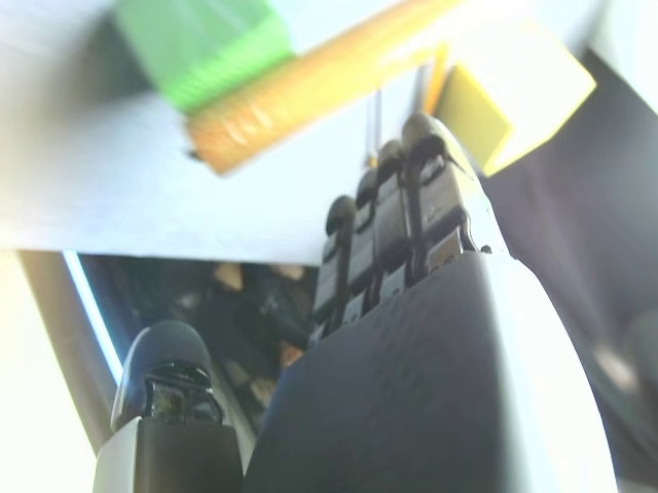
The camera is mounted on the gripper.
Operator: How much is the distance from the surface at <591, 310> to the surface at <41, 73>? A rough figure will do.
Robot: I get 83cm.
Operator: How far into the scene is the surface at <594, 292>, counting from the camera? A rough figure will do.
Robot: 67cm or so.
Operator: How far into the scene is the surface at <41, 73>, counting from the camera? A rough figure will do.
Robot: The surface at <41, 73> sits about 15cm away.
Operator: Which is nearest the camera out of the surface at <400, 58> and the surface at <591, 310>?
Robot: That's the surface at <400, 58>.
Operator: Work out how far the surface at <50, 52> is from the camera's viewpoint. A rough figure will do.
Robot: Approximately 15cm.
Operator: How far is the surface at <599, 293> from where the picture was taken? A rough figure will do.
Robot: The depth is 66cm.
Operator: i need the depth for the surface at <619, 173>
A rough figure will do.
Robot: That's 61cm.
